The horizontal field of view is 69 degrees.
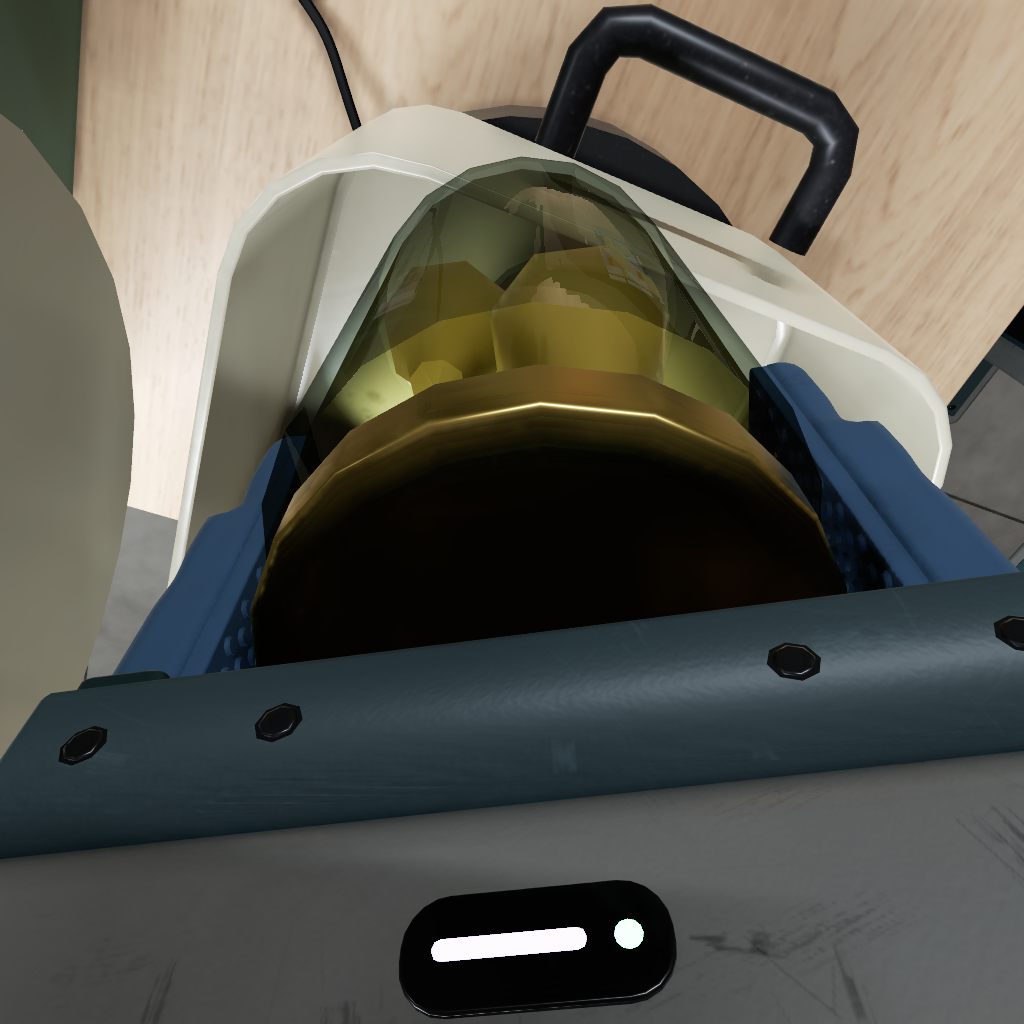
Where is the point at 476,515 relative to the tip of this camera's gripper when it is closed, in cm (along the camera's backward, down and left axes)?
(7.3, 1.6, 0.9)

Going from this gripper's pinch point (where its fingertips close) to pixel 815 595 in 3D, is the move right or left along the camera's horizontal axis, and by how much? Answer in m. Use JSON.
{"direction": "right", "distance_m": 0.035}

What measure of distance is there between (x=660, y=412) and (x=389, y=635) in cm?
4.7

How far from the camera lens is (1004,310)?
0.552 meters

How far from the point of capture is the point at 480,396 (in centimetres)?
8.7

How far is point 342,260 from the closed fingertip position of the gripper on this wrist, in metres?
0.328

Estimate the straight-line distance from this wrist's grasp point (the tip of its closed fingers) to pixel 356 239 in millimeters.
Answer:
324

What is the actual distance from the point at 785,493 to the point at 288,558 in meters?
0.062

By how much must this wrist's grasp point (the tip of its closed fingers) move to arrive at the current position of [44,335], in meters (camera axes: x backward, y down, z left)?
(-0.031, -0.031, 0.128)

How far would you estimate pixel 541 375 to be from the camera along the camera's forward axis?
88mm

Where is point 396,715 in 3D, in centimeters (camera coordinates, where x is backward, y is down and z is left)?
(-7.2, 2.0, 1.1)

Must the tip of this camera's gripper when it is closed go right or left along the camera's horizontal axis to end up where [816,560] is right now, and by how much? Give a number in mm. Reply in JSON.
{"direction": "right", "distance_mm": 34}

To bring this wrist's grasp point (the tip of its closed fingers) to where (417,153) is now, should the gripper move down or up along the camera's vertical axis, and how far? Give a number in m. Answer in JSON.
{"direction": "up", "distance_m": 0.108}

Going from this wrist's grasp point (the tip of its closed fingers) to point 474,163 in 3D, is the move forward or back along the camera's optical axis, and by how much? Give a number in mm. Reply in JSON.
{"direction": "forward", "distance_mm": 114}

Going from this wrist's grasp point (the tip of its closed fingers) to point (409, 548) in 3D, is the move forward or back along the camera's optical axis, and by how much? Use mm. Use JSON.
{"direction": "back", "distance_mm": 70}

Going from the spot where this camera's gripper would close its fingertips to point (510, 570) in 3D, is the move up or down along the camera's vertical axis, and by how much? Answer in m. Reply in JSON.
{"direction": "down", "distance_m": 0.023}

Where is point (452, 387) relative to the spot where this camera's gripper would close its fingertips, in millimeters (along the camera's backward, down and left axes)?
(72, 0, 12)

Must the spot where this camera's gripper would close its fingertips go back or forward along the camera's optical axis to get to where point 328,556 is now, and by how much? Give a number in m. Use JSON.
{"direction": "back", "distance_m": 0.070}

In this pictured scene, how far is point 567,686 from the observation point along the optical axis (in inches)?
2.81

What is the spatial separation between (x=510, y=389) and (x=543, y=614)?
31mm
